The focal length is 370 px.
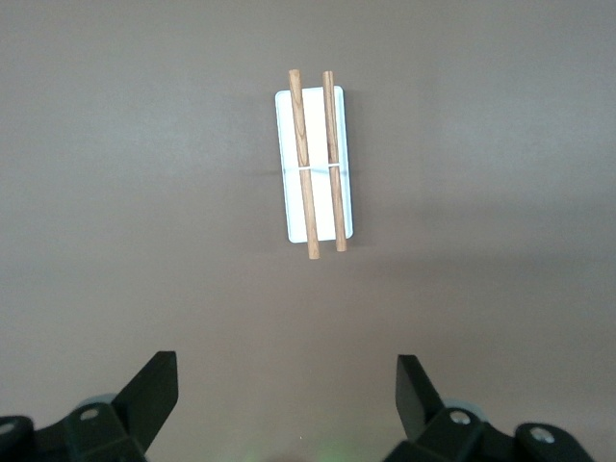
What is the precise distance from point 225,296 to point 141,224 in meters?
0.185

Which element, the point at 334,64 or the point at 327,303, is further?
the point at 327,303

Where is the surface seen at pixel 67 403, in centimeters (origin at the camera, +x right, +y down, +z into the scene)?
(-44.5, 30.9, 67.6)

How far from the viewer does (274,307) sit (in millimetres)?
646

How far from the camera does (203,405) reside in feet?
2.225

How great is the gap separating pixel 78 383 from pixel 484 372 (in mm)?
735

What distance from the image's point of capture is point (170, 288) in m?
0.639

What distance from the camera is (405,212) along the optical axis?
2.027ft

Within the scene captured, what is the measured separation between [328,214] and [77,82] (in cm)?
44.6

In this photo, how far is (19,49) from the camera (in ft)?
1.876

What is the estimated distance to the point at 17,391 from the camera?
2.201 ft

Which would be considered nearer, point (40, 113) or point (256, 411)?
point (40, 113)

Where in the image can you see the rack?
(314, 164)

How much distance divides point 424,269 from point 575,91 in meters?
0.367

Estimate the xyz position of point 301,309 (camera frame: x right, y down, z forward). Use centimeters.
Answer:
(-1.6, 12.9, 64.7)

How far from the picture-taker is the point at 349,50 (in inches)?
22.60

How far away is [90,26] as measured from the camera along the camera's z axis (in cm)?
56.6

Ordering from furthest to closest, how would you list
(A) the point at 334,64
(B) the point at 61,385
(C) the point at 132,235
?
1. (B) the point at 61,385
2. (C) the point at 132,235
3. (A) the point at 334,64
